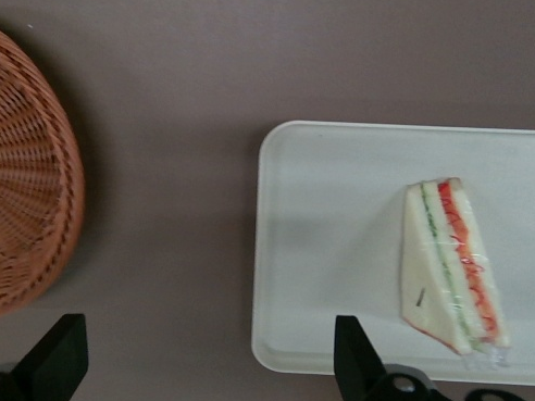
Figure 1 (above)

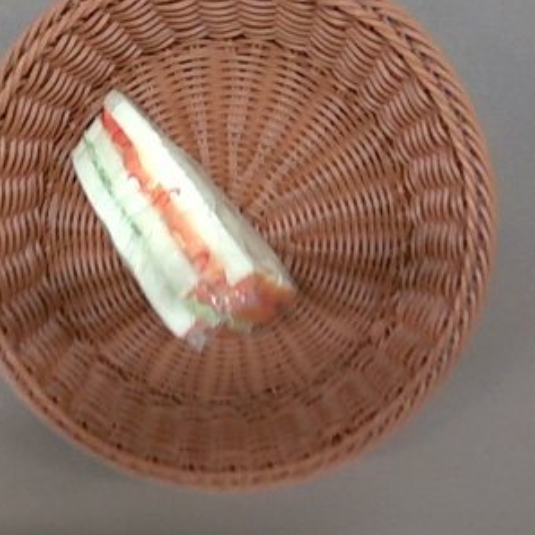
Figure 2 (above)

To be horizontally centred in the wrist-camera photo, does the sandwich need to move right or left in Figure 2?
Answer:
Right.
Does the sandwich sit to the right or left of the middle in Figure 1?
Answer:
Right.
